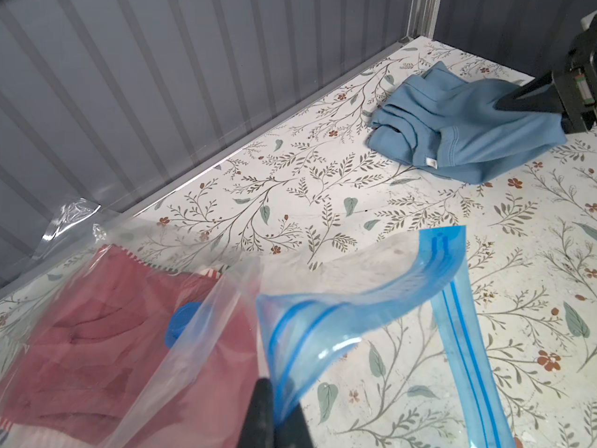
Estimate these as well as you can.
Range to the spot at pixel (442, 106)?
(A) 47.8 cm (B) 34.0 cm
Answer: A
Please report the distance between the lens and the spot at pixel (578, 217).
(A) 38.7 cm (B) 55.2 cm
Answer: A
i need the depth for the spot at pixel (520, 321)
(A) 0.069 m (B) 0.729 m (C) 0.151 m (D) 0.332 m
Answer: D
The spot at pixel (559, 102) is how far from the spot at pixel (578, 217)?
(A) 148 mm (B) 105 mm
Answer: A
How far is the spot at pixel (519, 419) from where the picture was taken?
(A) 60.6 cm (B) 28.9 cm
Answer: B
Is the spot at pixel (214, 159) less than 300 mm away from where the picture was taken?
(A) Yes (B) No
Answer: B
